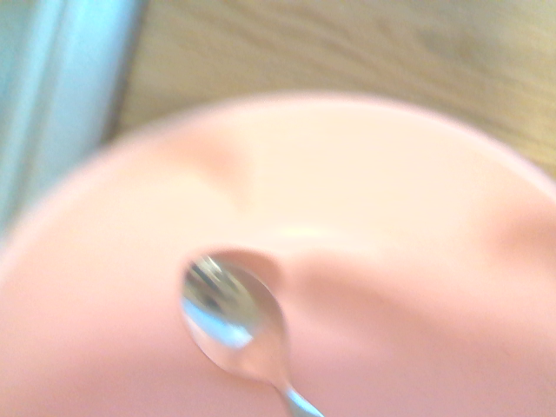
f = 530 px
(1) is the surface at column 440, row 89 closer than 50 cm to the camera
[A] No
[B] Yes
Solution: B
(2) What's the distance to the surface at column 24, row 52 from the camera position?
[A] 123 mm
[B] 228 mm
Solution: B
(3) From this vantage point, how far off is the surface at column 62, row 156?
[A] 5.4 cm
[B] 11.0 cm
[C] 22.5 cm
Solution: C
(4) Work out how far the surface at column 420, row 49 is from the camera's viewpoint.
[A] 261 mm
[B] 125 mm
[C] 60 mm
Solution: A
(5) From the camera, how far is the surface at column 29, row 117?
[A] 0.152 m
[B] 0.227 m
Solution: B
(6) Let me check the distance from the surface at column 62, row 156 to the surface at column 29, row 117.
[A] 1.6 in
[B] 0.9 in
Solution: B
